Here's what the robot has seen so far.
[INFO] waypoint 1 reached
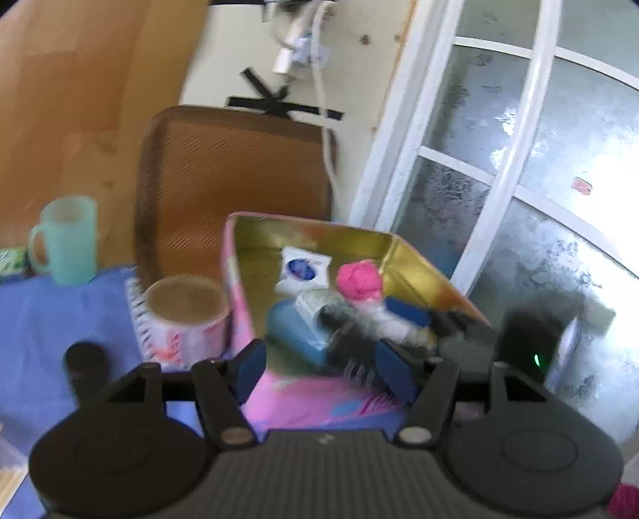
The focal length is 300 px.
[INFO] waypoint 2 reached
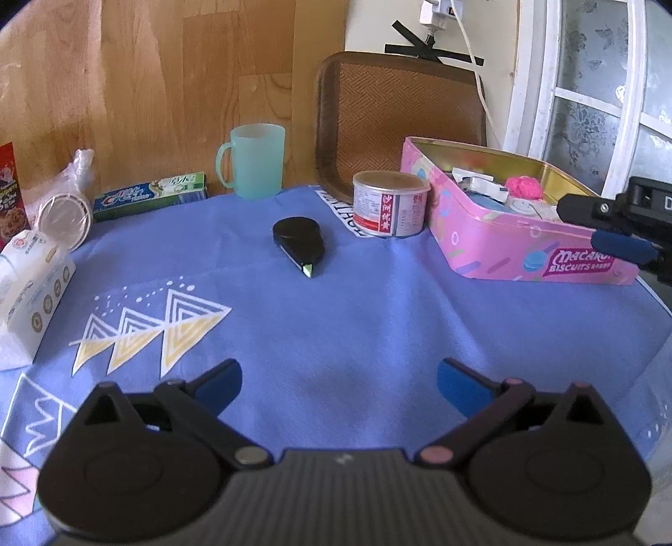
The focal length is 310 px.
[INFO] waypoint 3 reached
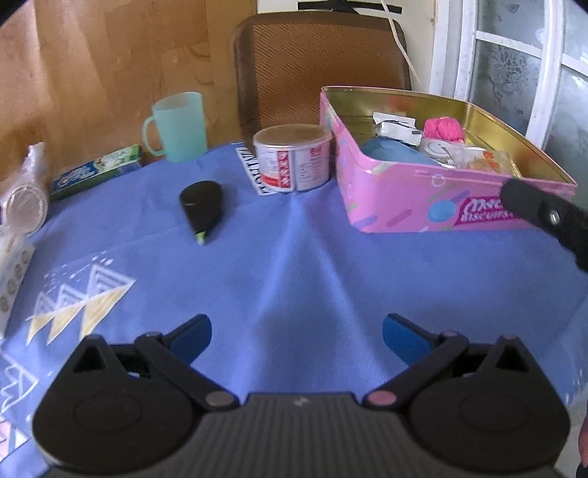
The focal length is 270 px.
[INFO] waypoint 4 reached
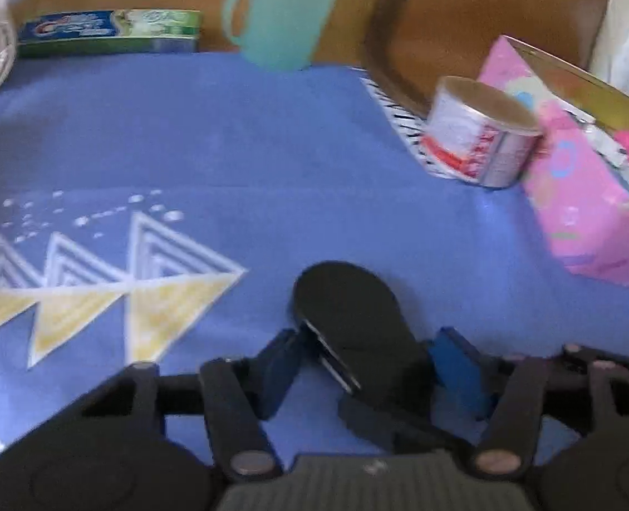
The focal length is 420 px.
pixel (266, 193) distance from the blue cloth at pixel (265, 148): 0.046 m
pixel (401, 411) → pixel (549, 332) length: 0.113 m
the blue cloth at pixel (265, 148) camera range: 0.262 m
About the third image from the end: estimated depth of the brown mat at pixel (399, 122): 0.489 m
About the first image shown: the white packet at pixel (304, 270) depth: 0.444 m
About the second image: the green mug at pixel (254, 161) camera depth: 0.396 m
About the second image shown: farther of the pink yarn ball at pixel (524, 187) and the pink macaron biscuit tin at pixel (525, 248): The pink yarn ball
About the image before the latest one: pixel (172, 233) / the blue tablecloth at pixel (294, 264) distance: 0.132 m
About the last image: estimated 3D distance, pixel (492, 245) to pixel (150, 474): 0.226 m
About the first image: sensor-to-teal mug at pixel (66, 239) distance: 0.272 m
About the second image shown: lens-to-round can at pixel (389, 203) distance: 0.304 m
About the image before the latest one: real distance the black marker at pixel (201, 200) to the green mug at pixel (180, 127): 0.180 m
